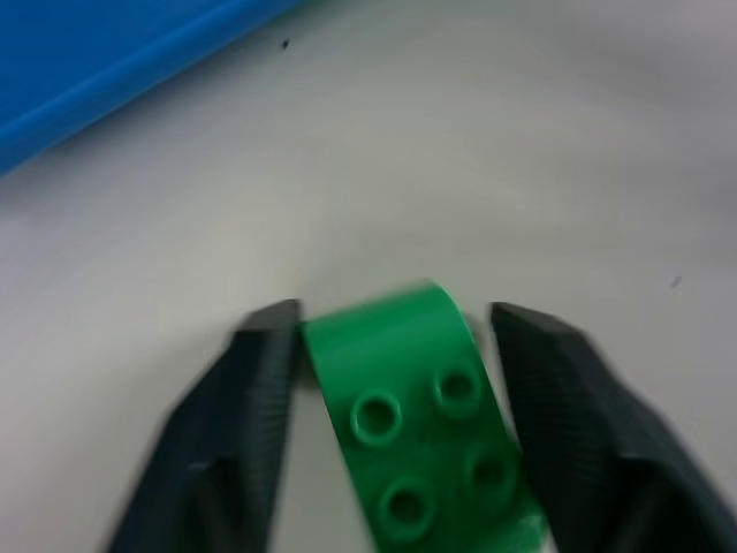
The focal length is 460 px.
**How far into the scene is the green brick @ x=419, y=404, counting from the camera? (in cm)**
8.3

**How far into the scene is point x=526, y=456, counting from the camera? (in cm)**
7.9

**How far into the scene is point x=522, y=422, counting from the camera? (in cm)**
8.1

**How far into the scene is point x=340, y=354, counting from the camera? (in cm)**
8.6

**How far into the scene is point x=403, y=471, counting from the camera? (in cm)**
7.9

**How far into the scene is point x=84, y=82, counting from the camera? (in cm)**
9.1

